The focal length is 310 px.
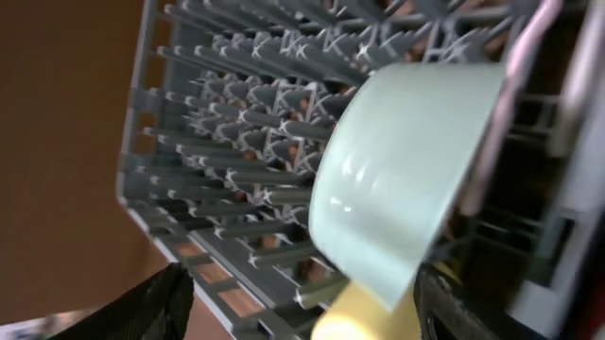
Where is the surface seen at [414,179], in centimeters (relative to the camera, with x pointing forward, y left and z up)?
(10.7, -3.9, -0.3)

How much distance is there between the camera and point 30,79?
18.55 inches

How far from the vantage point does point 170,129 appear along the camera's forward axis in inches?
17.96

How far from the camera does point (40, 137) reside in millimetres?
493

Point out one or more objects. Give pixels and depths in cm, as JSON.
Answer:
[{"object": "mint green bowl", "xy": [406, 170], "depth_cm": 11.0}, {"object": "grey dishwasher rack", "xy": [227, 123], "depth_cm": 38.4}, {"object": "yellow cup", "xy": [368, 316], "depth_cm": 15.1}]

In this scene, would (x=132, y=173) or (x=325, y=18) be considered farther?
(x=132, y=173)

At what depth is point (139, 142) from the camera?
44.3 centimetres

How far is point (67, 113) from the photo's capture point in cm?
50.9

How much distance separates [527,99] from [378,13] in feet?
0.425

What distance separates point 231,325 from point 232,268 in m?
0.079

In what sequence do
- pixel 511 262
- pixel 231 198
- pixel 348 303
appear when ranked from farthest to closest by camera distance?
1. pixel 231 198
2. pixel 511 262
3. pixel 348 303

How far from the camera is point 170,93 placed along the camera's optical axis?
0.428m

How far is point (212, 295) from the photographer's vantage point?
0.868ft

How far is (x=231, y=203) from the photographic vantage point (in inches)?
14.71

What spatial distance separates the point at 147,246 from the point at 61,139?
10.20 inches

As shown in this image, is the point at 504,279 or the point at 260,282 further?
the point at 260,282

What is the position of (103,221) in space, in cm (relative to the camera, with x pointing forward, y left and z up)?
(57.9, 37.9, -9.6)

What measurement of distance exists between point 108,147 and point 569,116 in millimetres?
637
